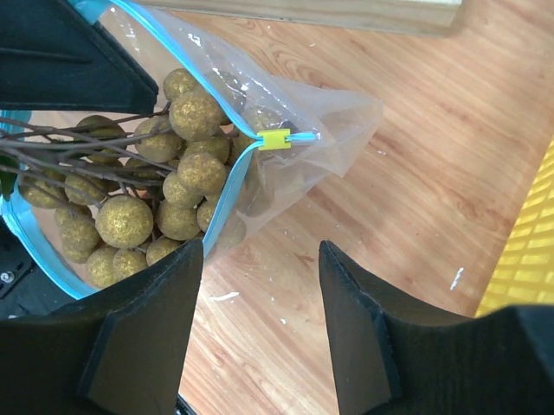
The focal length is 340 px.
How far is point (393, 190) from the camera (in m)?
0.372
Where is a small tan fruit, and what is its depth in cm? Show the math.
Position in the image: (124, 218)
Endpoints: (96, 221), (152, 221)
Span in the image = 152 − 96 = 56 px
Actual span ≈ 2.8 cm
Depth = focal length × actual span ÷ span in the image = 340 × 2.8 ÷ 56 = 17.0 cm
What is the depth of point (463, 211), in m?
0.357
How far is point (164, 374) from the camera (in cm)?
9.7
